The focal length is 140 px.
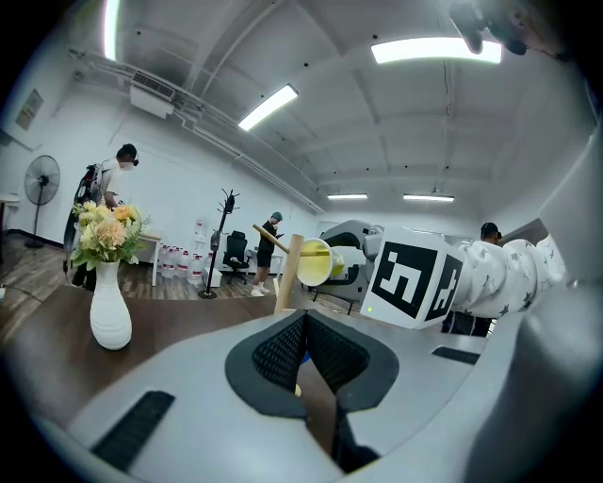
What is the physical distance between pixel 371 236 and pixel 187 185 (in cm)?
326.5

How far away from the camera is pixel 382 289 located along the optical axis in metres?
0.112

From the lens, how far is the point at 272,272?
3969 mm

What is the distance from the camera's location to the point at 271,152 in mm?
3434

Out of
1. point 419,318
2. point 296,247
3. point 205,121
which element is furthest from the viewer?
point 205,121

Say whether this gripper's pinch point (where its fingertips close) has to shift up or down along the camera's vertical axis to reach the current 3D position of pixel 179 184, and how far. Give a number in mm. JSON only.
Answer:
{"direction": "up", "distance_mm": 1093}

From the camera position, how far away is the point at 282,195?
4.147 m

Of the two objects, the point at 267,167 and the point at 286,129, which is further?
the point at 267,167

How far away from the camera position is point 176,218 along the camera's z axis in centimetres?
215.9

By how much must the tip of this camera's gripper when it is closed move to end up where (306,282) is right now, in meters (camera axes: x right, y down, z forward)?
(0.000, 0.012, 0.099)

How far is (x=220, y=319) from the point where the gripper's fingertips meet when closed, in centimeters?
47.9

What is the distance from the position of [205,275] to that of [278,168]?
323.1 cm

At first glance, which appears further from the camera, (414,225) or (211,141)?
(414,225)

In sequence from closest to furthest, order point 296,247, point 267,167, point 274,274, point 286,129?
point 296,247, point 286,129, point 267,167, point 274,274

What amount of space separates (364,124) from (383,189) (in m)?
2.424

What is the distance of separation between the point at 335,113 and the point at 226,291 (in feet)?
12.433

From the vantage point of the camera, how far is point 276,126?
2693mm

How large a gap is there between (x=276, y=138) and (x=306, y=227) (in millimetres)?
3079

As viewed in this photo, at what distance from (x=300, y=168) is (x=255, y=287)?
3.525 metres

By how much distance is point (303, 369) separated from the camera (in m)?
0.290

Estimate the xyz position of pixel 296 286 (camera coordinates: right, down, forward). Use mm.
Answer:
(-146, 1283, 3760)

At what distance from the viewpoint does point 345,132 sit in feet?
8.306

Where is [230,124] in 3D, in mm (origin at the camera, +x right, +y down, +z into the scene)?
(-1404, -2273, 2170)

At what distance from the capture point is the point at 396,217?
12.964 feet

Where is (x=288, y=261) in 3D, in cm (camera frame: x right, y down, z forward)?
(-1.9, 3.3, 20.8)

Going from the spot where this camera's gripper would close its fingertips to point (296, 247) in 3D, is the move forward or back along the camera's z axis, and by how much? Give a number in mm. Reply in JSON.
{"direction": "forward", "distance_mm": 99}
